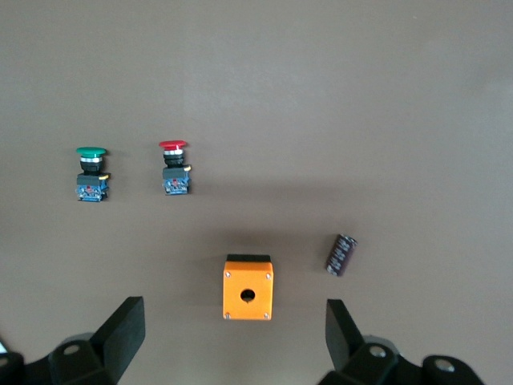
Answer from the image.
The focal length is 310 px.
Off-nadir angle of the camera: 12 degrees
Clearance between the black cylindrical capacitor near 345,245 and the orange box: 0.091 m
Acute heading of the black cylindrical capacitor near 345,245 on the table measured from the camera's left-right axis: 67 degrees
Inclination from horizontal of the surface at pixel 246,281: 4 degrees
